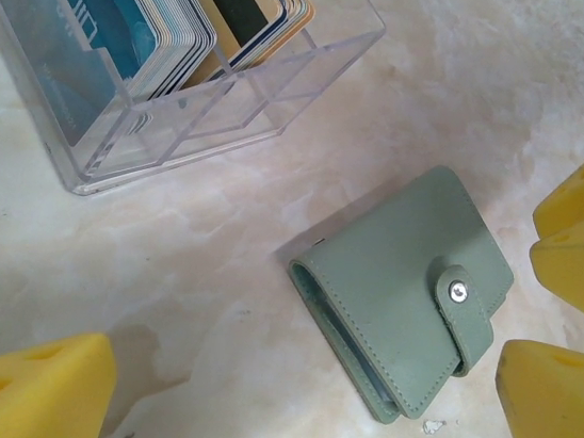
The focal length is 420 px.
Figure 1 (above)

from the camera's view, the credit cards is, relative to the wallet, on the left.
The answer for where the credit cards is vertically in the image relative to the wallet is up.
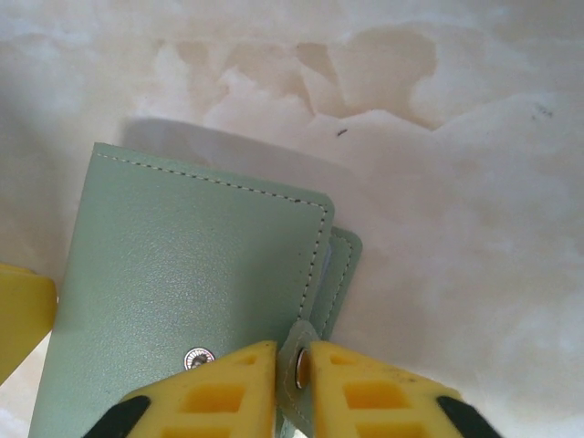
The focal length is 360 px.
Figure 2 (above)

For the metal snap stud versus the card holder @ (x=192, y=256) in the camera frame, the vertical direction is down.
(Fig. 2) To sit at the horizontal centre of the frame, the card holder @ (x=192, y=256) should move right.
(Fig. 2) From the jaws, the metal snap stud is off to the left as seen in the photo.
